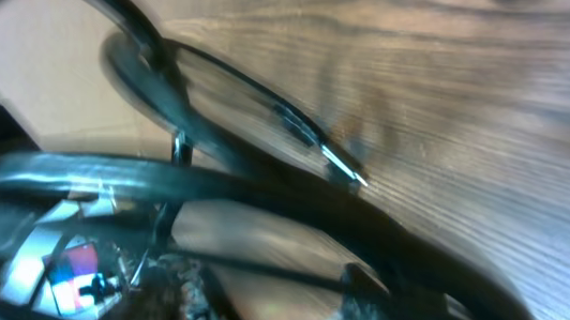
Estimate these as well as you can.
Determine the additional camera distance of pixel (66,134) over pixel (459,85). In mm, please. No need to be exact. 601 millimeters more distance.
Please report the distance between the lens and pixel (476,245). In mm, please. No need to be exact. Its depth is about 153 millimeters.
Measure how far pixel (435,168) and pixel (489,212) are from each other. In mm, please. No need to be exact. Straight line: 28 millimeters.
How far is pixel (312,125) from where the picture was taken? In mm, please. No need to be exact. Looks like 231 millimeters.
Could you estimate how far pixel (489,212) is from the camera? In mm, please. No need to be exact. The depth is 145 millimeters.
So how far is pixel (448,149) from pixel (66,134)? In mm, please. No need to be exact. Just about 813 millimeters.
